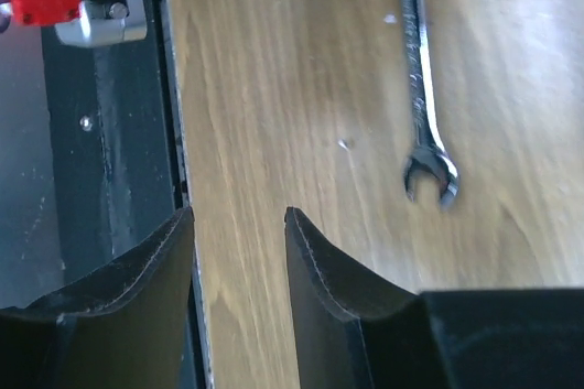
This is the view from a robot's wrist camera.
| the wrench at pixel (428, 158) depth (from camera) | 9 inches |
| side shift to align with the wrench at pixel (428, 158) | right: 4 inches |
